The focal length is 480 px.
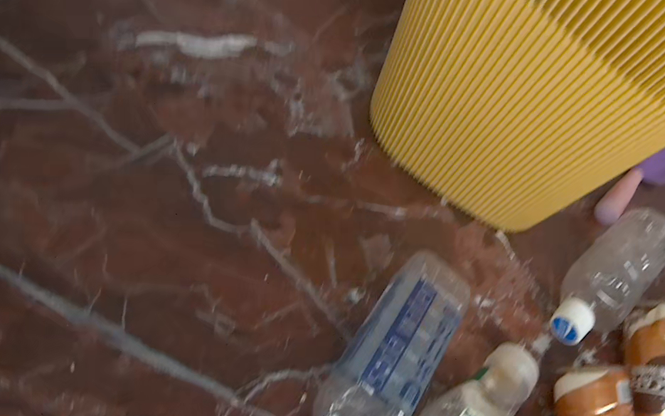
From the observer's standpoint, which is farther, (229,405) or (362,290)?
(362,290)

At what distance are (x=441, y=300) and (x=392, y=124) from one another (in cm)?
15.4

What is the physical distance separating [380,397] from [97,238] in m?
0.20

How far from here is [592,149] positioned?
29.9cm

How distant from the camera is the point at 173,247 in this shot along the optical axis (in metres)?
0.36

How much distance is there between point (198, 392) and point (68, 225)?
5.06 inches

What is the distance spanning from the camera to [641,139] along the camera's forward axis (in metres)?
0.28

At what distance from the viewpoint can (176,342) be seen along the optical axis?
336mm

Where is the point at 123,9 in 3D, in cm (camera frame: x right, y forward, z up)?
(-15.3, 43.2, 14.2)

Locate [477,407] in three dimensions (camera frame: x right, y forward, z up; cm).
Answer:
(9.7, 30.1, -12.5)

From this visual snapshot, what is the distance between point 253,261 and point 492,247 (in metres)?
0.21

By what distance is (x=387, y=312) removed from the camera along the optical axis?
316 mm

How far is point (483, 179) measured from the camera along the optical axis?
380mm

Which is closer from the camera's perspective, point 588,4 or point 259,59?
point 588,4

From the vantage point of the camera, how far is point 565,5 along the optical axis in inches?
9.43

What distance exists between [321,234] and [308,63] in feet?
0.51

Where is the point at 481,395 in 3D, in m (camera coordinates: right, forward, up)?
(0.104, 0.314, -0.122)

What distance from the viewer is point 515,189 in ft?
1.22

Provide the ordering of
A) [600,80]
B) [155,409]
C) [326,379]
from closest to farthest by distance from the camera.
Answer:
[600,80] → [155,409] → [326,379]

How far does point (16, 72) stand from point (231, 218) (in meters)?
0.16

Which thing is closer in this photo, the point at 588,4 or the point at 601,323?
the point at 588,4

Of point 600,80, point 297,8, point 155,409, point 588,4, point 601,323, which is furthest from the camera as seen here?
point 297,8

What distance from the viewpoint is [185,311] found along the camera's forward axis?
34.5 centimetres
